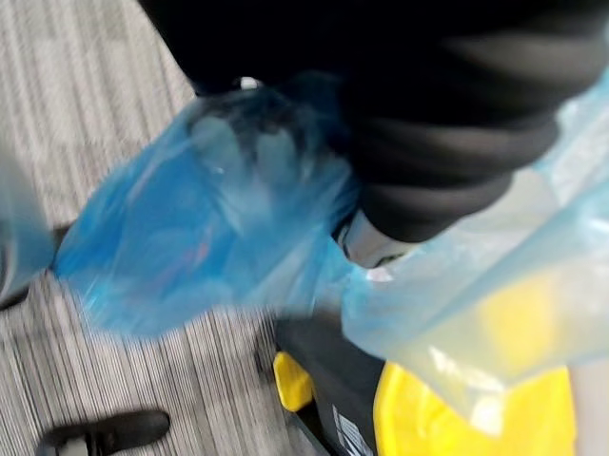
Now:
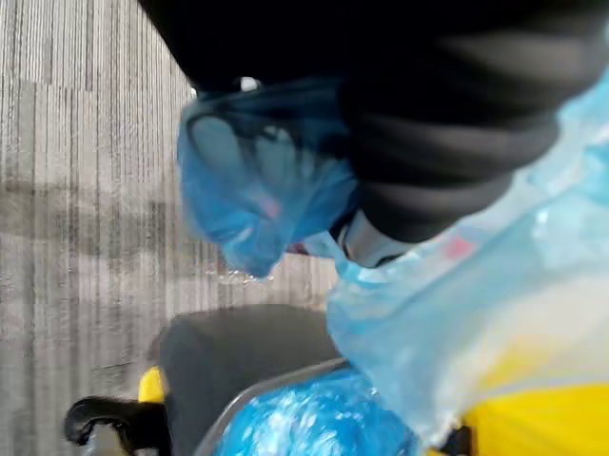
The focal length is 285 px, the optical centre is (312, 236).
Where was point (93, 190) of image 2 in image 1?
hidden
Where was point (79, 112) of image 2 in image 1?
hidden
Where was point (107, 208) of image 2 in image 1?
hidden
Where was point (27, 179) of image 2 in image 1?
hidden
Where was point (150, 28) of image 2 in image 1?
hidden
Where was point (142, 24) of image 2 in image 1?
hidden
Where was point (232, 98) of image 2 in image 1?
on the gripper
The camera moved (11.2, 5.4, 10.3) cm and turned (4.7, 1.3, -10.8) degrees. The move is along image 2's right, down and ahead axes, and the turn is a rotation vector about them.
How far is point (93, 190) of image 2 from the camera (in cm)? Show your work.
In image 1: hidden, so can't triangulate
Estimated depth ≈ 44.5 cm
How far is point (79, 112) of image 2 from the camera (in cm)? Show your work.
In image 1: hidden, so can't triangulate
Estimated depth ≈ 44.0 cm
